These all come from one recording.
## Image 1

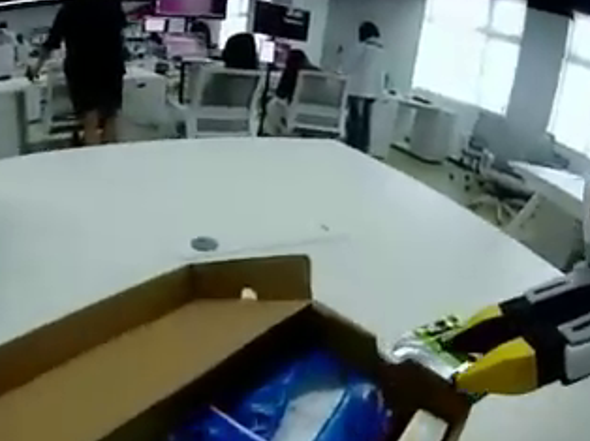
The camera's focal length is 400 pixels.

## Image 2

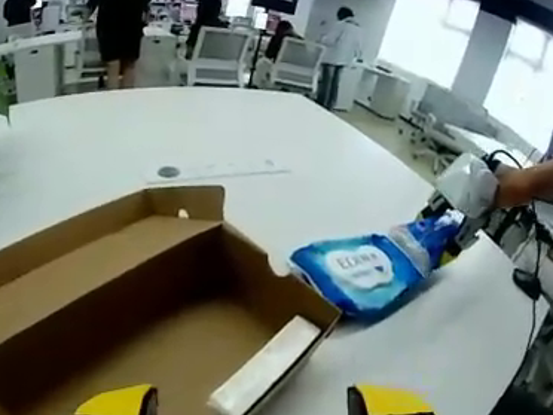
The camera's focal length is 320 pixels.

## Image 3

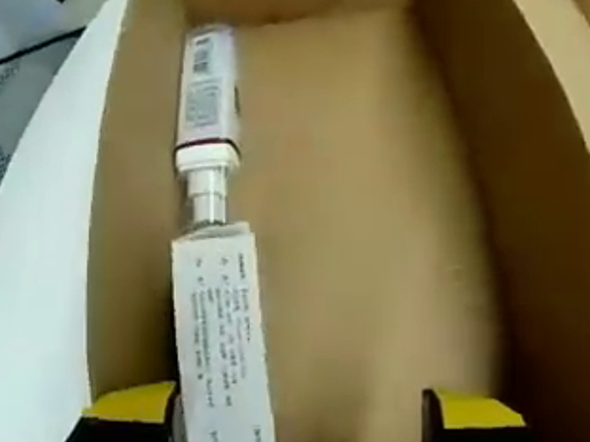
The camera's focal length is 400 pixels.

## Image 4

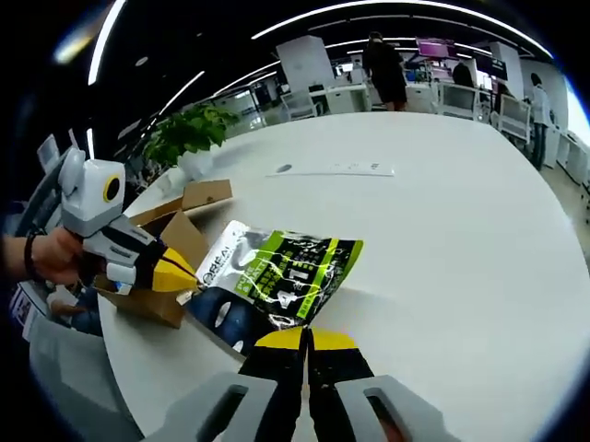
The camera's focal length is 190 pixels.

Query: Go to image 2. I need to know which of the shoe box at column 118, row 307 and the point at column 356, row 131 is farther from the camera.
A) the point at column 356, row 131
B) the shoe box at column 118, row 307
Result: A)
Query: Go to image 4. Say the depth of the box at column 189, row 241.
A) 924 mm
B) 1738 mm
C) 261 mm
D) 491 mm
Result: C)
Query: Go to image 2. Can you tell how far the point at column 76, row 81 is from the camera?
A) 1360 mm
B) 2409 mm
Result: B)
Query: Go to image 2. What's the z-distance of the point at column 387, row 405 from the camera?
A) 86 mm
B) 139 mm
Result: A)
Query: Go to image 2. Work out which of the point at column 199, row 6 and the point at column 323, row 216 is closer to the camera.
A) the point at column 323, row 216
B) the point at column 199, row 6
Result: A)
